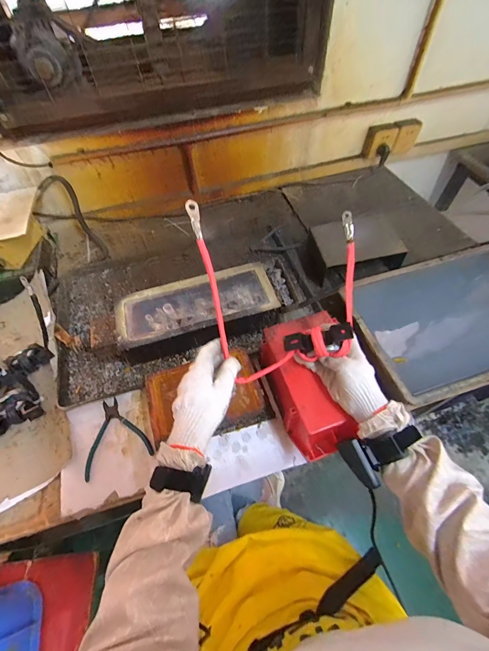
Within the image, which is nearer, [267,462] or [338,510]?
[267,462]

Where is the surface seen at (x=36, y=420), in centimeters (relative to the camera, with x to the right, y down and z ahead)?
(-43.4, 19.7, 61.3)

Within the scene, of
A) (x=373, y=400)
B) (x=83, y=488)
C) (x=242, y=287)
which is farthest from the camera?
(x=242, y=287)

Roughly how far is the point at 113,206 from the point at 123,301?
47.6 centimetres

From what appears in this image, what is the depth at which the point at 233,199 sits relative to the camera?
103.9cm

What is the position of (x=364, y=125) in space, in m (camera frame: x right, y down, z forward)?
(0.413, -0.688, 1.011)

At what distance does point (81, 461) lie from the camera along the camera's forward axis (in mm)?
546

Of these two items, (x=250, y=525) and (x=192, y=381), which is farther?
(x=250, y=525)

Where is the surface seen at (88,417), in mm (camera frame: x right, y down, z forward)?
(-312, 183, 590)

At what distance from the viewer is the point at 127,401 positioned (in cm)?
61.2

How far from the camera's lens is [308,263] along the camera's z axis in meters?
0.869

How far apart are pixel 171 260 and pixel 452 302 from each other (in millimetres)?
818

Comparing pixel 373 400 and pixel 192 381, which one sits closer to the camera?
pixel 192 381

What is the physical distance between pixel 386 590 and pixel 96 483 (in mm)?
496

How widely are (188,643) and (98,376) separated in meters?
0.497

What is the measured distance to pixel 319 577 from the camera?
0.410m

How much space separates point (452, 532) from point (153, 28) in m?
1.072

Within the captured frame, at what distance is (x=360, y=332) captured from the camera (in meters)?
0.634

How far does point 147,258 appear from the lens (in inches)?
33.37

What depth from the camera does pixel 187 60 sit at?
2.395 feet

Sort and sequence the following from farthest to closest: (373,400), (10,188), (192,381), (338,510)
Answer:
(338,510)
(10,188)
(373,400)
(192,381)

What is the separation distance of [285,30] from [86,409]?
1.028 metres

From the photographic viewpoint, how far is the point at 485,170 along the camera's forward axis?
1.178 m
